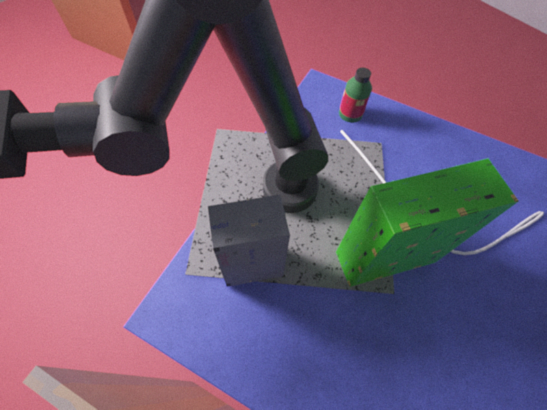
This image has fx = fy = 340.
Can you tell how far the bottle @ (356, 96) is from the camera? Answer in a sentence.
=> The depth is 674 mm.
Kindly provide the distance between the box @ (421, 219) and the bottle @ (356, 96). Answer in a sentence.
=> I get 378 mm.
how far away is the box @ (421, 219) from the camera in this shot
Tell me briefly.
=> Roughly 378 mm.
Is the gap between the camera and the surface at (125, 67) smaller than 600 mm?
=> Yes
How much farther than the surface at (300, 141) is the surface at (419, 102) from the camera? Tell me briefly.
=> Approximately 1511 mm.
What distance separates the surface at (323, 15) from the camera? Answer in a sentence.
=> The surface at (323, 15) sits about 2372 mm away.
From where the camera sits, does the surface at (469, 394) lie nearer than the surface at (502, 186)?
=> No
